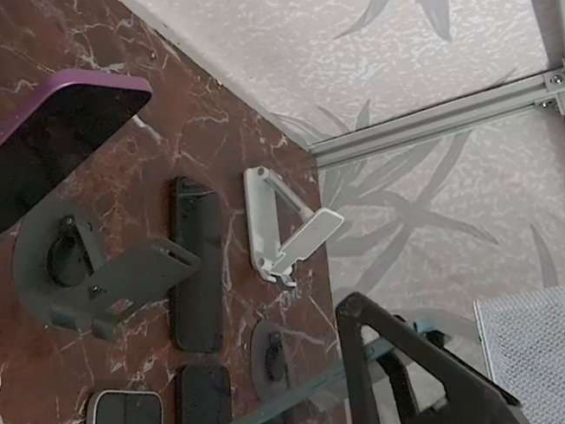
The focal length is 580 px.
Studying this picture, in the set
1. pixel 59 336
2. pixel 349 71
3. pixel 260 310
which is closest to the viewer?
pixel 59 336

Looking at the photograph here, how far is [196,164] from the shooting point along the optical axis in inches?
23.35

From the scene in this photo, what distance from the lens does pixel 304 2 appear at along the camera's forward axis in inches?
24.60

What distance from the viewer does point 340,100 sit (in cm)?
83.0

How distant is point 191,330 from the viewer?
0.524 meters

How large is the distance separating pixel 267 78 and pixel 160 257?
0.437 metres

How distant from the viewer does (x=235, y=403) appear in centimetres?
57.8

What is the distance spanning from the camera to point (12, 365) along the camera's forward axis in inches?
14.17

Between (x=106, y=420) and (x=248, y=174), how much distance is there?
12.69 inches

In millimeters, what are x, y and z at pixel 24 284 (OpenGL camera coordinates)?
(-168, -43, -377)

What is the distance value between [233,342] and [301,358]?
149 millimetres

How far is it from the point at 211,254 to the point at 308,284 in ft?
0.778

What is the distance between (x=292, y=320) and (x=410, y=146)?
0.334 m

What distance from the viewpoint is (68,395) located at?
1.300 ft

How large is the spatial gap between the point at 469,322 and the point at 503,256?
0.306 ft

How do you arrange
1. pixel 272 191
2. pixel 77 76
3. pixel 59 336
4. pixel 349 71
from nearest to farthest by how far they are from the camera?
pixel 77 76
pixel 59 336
pixel 272 191
pixel 349 71

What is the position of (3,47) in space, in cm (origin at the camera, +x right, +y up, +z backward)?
(-19.8, 10.9, -39.2)

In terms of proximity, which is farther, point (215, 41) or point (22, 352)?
point (215, 41)

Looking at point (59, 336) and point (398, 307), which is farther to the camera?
point (398, 307)

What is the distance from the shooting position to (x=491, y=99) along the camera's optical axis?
83.1 cm

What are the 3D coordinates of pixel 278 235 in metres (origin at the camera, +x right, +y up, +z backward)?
(-0.007, -0.023, -0.708)

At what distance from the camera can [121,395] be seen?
428 millimetres

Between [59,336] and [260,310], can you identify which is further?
[260,310]
